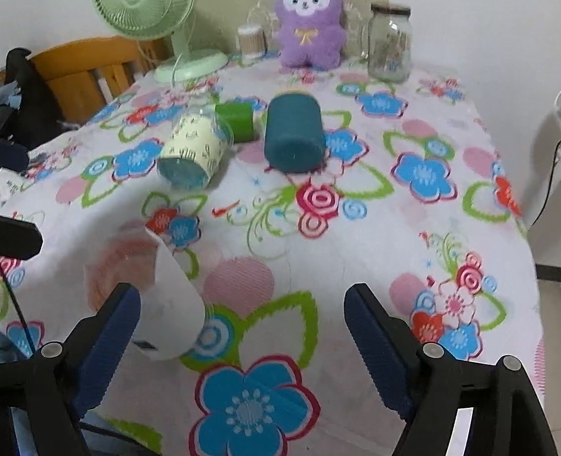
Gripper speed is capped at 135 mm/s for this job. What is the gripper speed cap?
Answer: 135 mm/s
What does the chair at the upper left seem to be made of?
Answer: Wood
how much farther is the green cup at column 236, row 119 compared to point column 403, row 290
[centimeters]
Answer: 11.5
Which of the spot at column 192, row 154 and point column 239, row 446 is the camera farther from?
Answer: spot at column 192, row 154
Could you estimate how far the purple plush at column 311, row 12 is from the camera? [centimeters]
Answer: 46.8
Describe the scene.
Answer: A table is covered with a white cloth printed with colourful flowers and green leaves. Several cup-like items lie or stand on the left side, with a purple teddy bear, a clear jar and a green fan towards the back. Dark gripper fingers reach in from the lower right and left edges.
